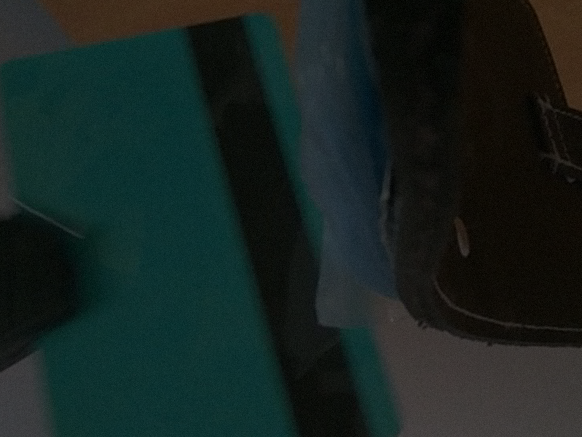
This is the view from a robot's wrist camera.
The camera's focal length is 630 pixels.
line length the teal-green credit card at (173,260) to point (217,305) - 0.4 in
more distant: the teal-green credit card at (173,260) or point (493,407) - point (493,407)
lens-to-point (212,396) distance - 4.1 in
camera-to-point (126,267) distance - 4.3 in
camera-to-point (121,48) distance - 4.8 in
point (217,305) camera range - 4.3 in
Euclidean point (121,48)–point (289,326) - 2.4 in
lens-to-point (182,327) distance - 4.3 in
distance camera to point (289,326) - 4.4 in
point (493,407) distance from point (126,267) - 21.9 in
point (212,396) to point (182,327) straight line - 0.5 in
